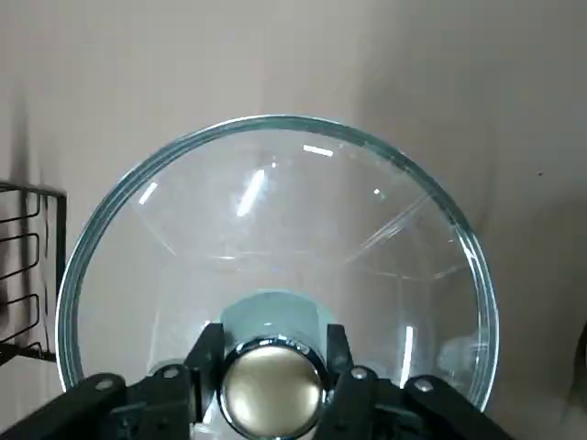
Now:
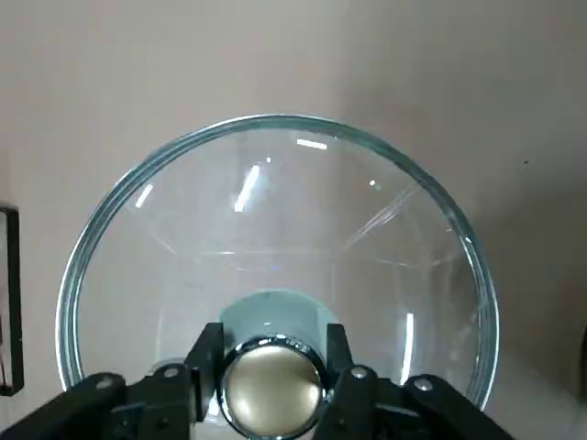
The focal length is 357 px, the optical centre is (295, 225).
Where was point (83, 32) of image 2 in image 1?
[134, 33]
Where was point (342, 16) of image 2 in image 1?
[378, 30]
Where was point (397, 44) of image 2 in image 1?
[428, 58]
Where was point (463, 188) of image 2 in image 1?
[480, 195]
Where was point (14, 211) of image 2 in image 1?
[62, 196]
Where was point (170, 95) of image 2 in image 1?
[212, 96]
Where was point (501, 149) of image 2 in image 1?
[518, 161]
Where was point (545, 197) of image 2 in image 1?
[555, 207]
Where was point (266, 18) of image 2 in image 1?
[307, 28]
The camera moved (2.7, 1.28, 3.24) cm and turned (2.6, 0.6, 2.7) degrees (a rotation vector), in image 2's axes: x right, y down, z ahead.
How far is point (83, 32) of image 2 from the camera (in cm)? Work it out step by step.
In image 1: (134, 33)
Lens distortion: small
Without the rotation = (134, 33) rotated by (-2.6, -0.6, -2.7) degrees = (125, 60)
Shift in x = 125 − 83 = 42 px
Pixels from centre = 125 − 295 = -170 px
Depth = (focal length × move right − pixels from centre × move ahead) ÷ shift = (357 × 2.7 − (-170) × 3.24) ÷ 42 = (963.9 − (-550.8)) ÷ 42 = 1514.7 ÷ 42 = 36.1 cm
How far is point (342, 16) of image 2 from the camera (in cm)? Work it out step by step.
In image 1: (378, 30)
Lens distortion: small
Without the rotation = (378, 30) rotated by (-2.6, -0.6, -2.7) degrees = (364, 47)
Shift in y = 47 − 16 = 31 px
Pixels from centre = 47 − 225 = -178 px
Depth = (focal length × move down − pixels from centre × move ahead) ÷ shift = (357 × 1.28 − (-178) × 3.24) ÷ 31 = (456.96 − (-576.72)) ÷ 31 = 1033.68 ÷ 31 = 33.3 cm
